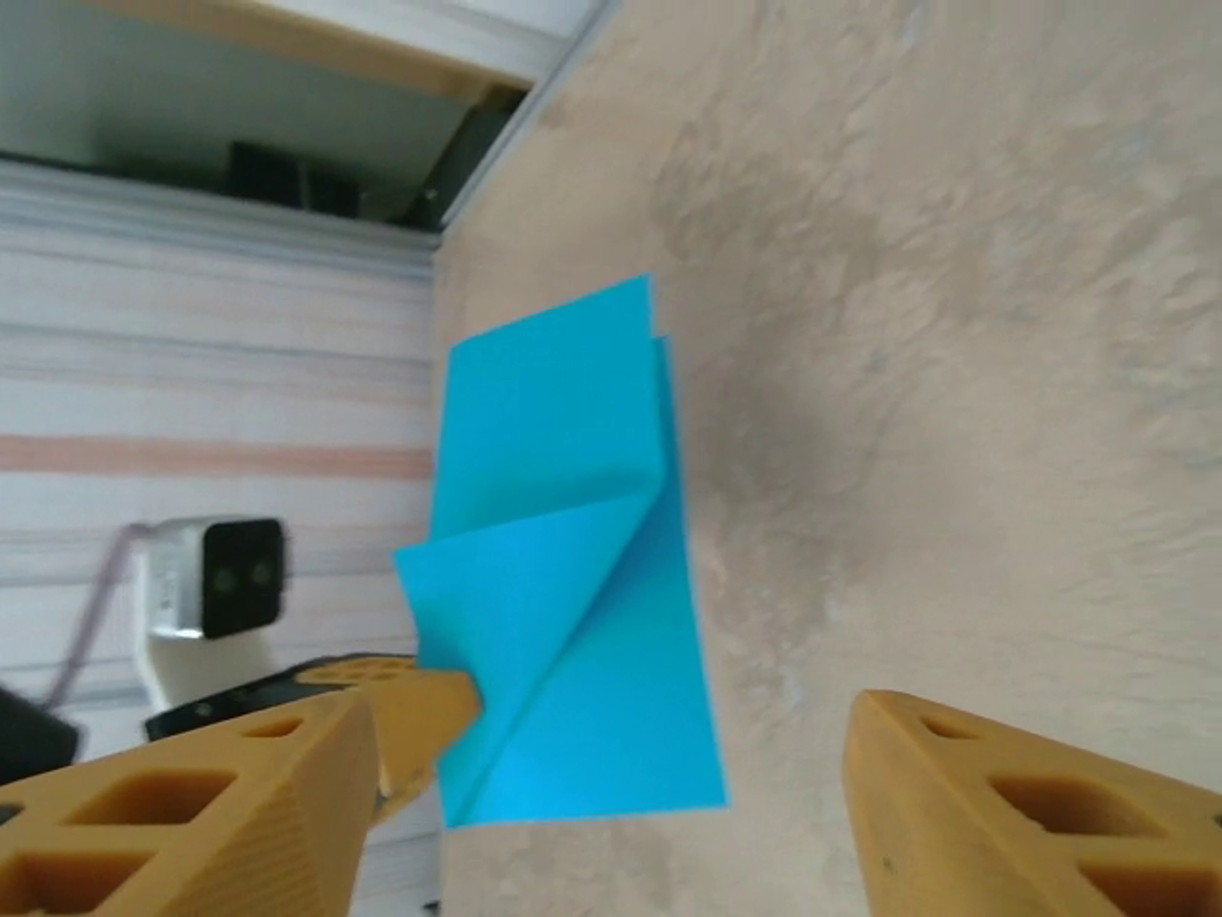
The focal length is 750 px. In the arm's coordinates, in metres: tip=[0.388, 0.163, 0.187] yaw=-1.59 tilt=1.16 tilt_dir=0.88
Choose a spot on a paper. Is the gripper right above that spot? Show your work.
Paper: at (562, 574)
Spot straight below the gripper: right of the image
Offset right in the image ~ -0.136 m
Offset up in the image ~ 0.015 m
Image right, in the arm's axes = (cos(yaw), sin(yaw)) = (cos(-1.59), sin(-1.59)) = (-0.019, -1.000)
Image up, in the arm's axes = (-sin(yaw), cos(yaw)) = (1.000, -0.019)
Move = offset right * image right + offset up * image up = -0.136 * (-0.019, -1.000) + 0.015 * (1.000, -0.019) = (0.018, 0.136) m
New position = tip + move = (0.388, 0.163) + (0.018, 0.136) = (0.406, 0.299) m
Length of the move = sqrt(0.018**2 + 0.136**2) = 0.137 m
Lined up (within 0.02 m)? 0.137 >= 0.02, so no
